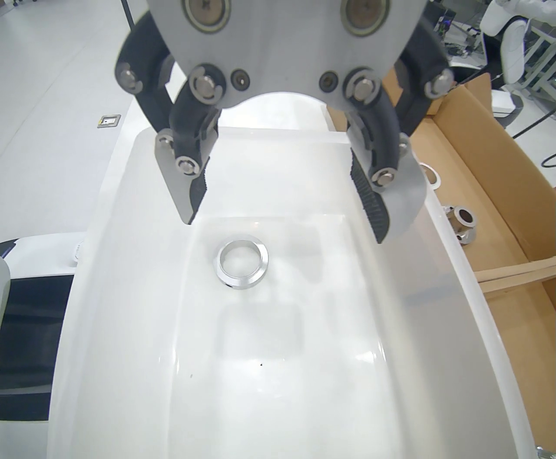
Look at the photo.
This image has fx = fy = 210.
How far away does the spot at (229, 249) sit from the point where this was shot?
0.196 m.
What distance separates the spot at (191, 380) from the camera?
0.149 m.
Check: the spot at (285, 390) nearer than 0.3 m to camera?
Yes.
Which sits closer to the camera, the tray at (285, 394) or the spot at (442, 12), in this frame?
The tray at (285, 394).
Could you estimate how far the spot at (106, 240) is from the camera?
0.189 m.
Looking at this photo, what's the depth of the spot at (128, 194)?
0.216 m.
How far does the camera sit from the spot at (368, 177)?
0.087 m.
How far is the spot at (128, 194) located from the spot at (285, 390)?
0.239 m.
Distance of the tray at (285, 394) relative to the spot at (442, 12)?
3.751 m.
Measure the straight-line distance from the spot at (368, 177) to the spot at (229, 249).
0.146 m.
